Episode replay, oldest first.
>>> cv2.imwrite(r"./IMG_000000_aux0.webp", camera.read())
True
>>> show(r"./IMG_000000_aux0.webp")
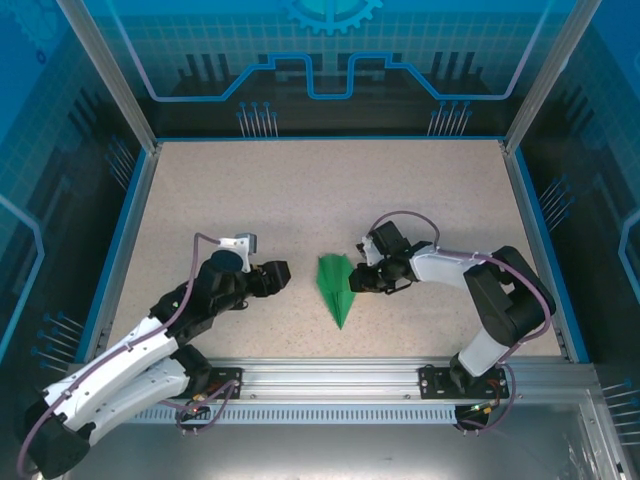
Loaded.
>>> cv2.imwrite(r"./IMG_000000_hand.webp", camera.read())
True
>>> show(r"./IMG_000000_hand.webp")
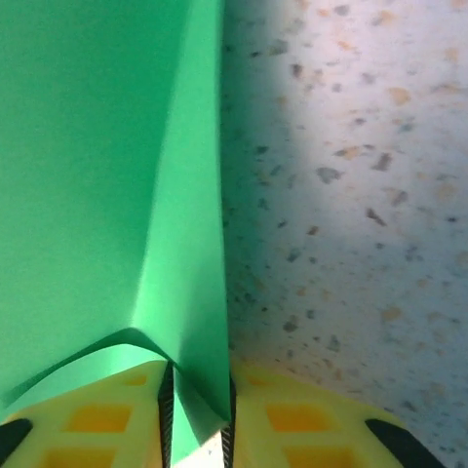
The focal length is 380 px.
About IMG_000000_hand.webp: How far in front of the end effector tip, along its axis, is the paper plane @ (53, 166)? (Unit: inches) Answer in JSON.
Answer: {"answer_in": 0.4}
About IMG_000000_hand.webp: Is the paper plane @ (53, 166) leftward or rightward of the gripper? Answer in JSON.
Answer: {"answer": "left"}
